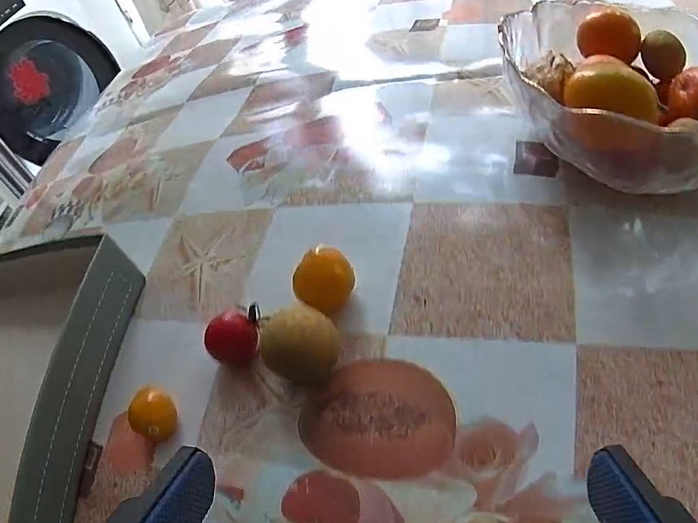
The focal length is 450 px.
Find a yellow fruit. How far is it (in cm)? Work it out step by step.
Pixel: (324, 280)
Edges: (297, 263), (351, 293)
Span in pixels = √((351 − 297)² + (293 − 263)²) = 62 px
True span ≈ 2.2 cm
Depth = focal length × true span / span in pixels = 450 × 2.2 / 62 = 16.0 cm
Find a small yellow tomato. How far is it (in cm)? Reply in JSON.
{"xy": [153, 413], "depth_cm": 14.7}
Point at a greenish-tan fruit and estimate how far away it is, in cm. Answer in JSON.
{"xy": [300, 342], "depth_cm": 14.2}
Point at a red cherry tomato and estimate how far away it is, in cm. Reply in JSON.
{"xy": [231, 338], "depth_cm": 15.4}
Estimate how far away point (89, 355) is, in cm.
16.2
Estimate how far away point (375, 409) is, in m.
0.147
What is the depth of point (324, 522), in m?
0.131
